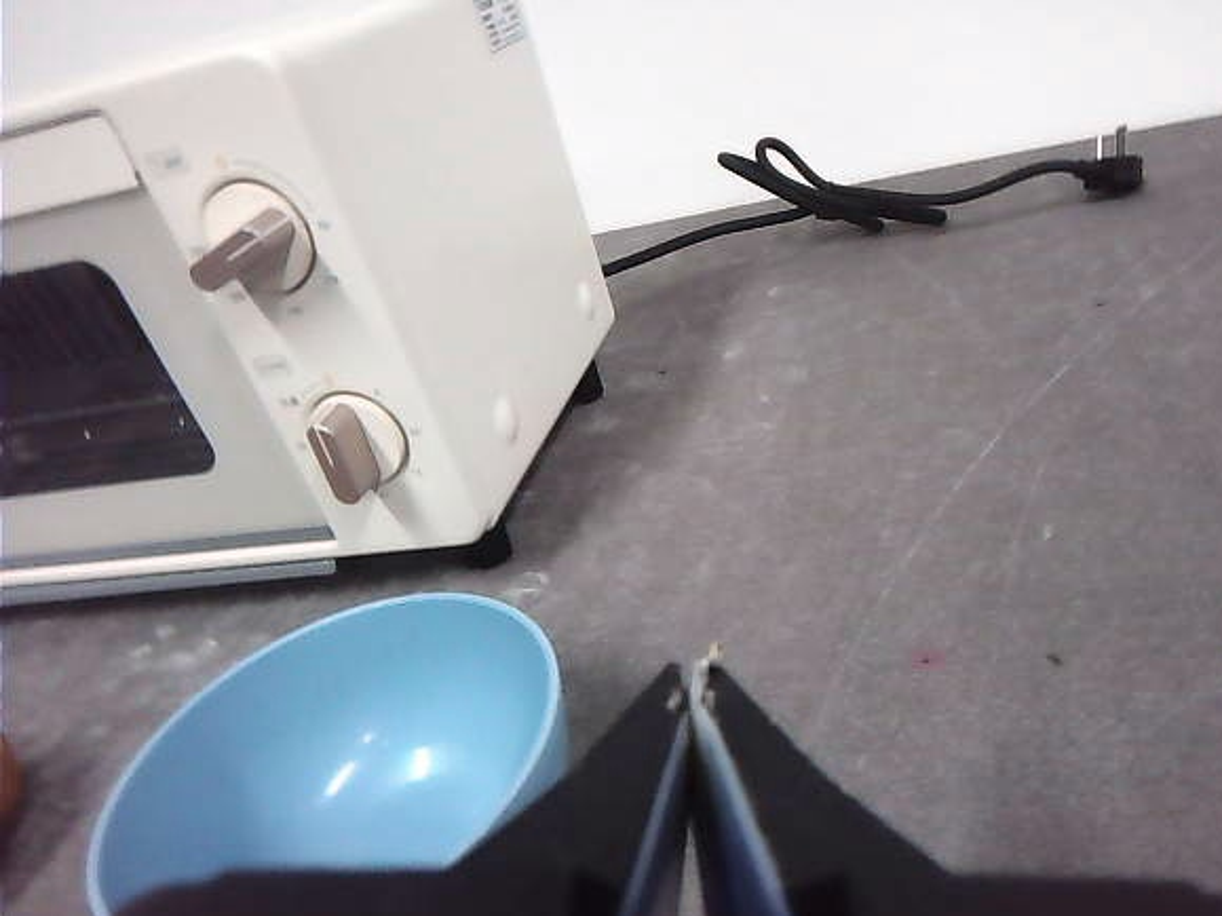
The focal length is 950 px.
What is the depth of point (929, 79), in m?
0.692
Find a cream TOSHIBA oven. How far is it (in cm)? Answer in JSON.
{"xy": [296, 315], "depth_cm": 31.8}
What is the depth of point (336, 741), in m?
0.297
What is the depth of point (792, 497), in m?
0.393
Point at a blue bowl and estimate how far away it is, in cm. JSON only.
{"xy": [340, 767], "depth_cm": 29.6}
